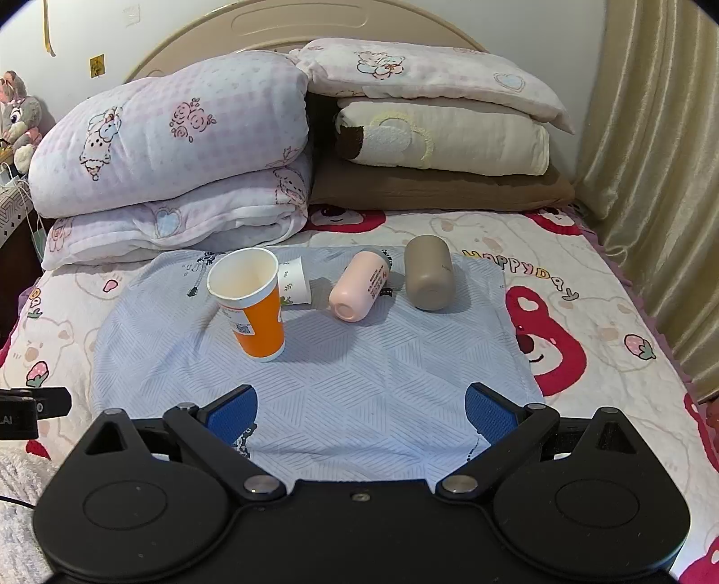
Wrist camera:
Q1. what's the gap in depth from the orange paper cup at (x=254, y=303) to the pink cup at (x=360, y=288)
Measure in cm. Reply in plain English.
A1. About 11.3 centimeters.

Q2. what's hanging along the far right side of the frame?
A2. It's a beige curtain.

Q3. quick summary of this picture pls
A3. A black two-jaw gripper faces a bed with several cups on a light blue cloth, with folded bedding and pillows stacked behind them.

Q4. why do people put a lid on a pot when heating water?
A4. The lid traps heat and steam, so the water boils faster.

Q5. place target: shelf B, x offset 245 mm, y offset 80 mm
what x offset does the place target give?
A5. 245 mm

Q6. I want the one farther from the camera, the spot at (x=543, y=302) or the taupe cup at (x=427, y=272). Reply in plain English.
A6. I think the spot at (x=543, y=302).

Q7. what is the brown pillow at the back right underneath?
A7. It's under a cream-colored pillow or folded bedding, with a patterned white pillow on top of that.

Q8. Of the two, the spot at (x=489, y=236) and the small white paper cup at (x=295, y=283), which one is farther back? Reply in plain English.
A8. Looks like the spot at (x=489, y=236).

